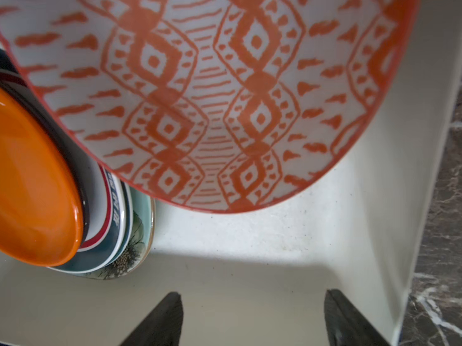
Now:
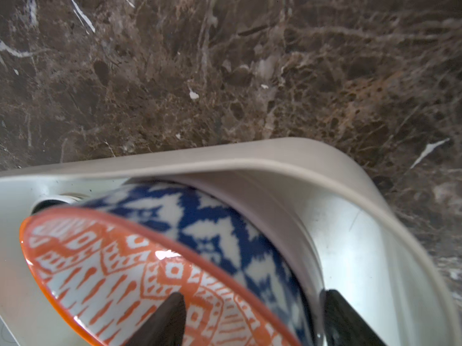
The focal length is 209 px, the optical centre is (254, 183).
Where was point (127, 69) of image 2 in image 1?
out of view
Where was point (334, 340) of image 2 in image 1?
on the gripper
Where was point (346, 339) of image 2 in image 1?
on the gripper
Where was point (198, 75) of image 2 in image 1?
out of view
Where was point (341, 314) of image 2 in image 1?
on the gripper
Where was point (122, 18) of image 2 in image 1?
out of view
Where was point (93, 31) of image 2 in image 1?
out of view
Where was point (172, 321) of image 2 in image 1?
on the gripper
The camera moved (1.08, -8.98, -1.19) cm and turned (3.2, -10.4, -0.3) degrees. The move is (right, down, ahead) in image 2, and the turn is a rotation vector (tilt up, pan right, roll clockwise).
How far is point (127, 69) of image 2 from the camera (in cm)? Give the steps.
In image 1: out of view, so can't triangulate
Estimated depth ≈ 15.2 cm
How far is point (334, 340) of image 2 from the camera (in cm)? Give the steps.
In image 1: it moves with the camera, so can't triangulate
Estimated depth ≈ 8.2 cm
